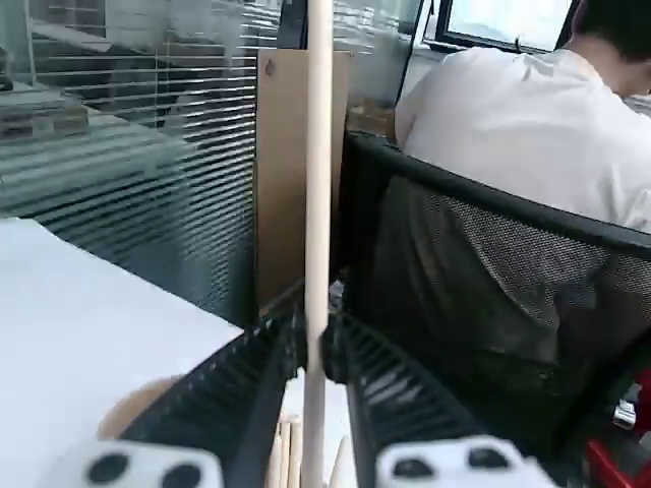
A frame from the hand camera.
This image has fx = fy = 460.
Looking through the camera, the point at (200,215) is about 1.077 metres away.
Weighing the point at (507,18) against the point at (97,208) for camera distance, the nearer is the point at (97,208).
The point at (543,302) has a depth from the camera of 0.673 metres.
Relative to the camera, the point at (141,161) sits at a depth of 0.902 metres.
The point at (485,19) lies at roughly 2.094 metres from the camera.
The real-world distance between the point at (200,215) and the point at (507,18) is approximately 1.736 metres.
The camera is separated from the point at (90,344) by 0.478 metres.
The distance separating the point at (543,302) and the point at (90,344) is roughly 0.591 metres.
